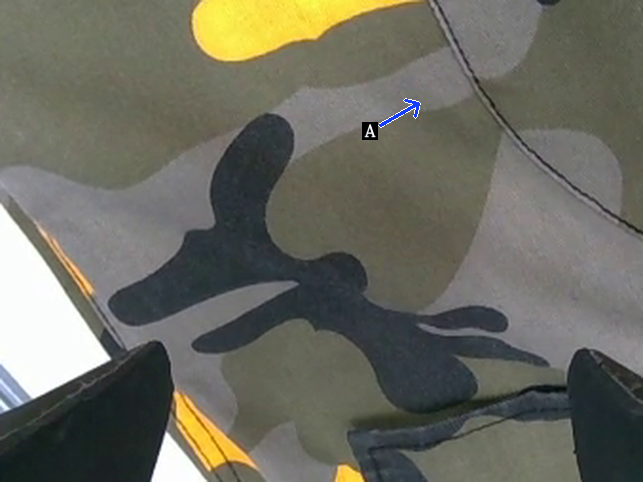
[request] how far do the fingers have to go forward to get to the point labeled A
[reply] ~0.081 m.
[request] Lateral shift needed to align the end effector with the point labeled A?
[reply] 0.011 m to the right.
